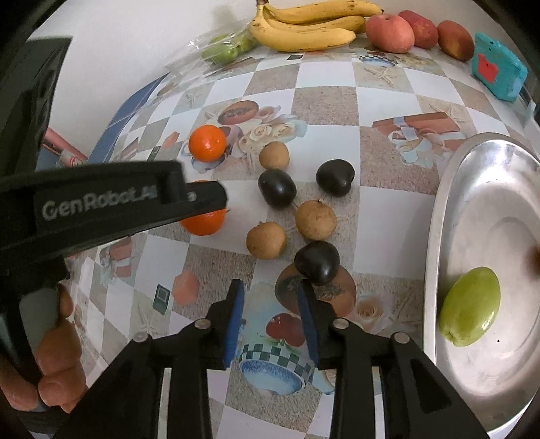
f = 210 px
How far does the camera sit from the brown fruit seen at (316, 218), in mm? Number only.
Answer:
120
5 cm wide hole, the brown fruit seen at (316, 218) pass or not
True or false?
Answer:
True.
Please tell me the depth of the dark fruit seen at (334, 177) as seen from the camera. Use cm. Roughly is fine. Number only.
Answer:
13
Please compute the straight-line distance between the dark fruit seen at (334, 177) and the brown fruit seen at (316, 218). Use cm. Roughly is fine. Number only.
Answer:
3
